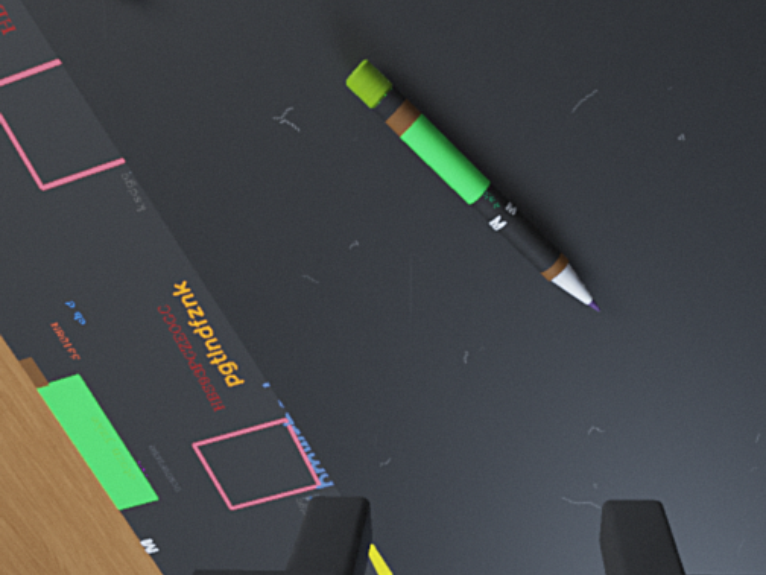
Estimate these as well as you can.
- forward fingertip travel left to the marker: 20.6 cm
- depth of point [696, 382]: 37.7 cm
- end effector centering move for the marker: left: 1.0 cm, up: 1.5 cm
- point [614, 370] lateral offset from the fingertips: right: 6.2 cm
